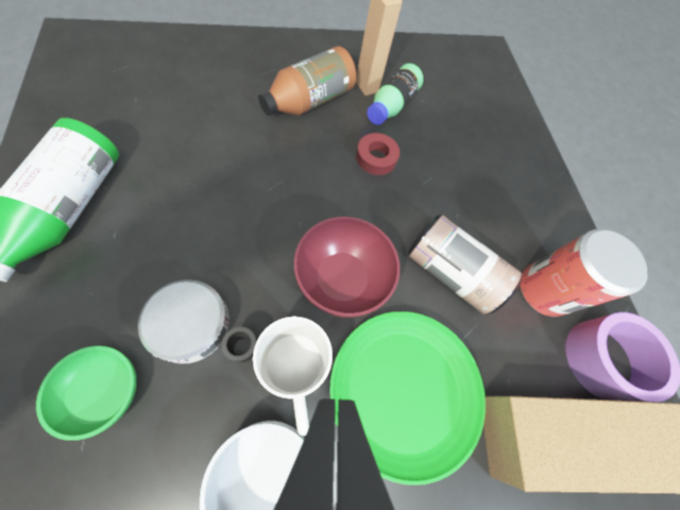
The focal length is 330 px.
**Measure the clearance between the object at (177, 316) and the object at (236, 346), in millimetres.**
8 mm

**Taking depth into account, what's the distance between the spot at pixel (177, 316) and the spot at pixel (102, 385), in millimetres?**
100 mm

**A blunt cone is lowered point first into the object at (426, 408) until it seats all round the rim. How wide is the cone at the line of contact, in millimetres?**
164 mm

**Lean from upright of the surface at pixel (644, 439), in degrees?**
90°

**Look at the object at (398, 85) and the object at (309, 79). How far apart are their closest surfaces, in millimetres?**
37 mm

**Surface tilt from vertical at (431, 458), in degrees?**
60°

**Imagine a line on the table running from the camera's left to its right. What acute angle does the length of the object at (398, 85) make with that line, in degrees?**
56°

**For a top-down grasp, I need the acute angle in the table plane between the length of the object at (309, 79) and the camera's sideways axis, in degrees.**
39°

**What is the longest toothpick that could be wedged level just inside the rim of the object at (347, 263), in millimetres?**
116 mm

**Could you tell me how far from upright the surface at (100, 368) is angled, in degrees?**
90°

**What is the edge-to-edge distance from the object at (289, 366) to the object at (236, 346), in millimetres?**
7 mm

